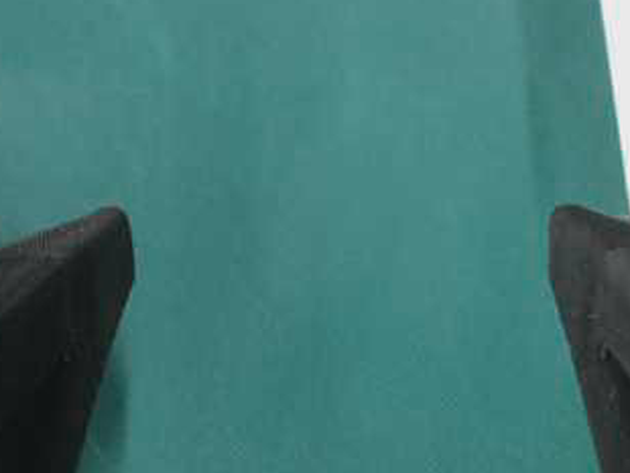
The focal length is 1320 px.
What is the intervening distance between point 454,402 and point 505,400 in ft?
0.039

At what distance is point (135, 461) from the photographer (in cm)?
29.6

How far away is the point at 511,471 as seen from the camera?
0.976 feet

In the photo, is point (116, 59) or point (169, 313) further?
point (116, 59)

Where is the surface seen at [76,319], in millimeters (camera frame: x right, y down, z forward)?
(-25, 9, 138)

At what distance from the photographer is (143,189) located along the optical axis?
0.326 m

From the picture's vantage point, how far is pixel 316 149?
1.090ft

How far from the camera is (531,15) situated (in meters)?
0.351

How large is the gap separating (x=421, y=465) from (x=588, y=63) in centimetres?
11.8

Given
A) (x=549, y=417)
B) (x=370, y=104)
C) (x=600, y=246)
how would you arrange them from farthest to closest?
(x=370, y=104), (x=549, y=417), (x=600, y=246)

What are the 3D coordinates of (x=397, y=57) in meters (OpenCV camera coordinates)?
(0.022, -0.047, 0.344)

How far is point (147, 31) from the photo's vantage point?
345 millimetres

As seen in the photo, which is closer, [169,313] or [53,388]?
[53,388]

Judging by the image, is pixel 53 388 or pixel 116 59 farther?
pixel 116 59

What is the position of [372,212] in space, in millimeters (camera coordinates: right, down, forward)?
(14, -6, 325)

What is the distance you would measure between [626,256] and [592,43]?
0.230m

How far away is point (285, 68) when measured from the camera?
342 millimetres

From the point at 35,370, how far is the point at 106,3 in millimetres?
236

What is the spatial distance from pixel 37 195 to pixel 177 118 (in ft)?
0.131

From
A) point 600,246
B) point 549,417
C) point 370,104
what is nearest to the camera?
point 600,246

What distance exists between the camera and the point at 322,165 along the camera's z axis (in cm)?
33.0

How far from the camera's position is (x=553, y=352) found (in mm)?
310

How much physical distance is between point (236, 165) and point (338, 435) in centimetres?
7.4
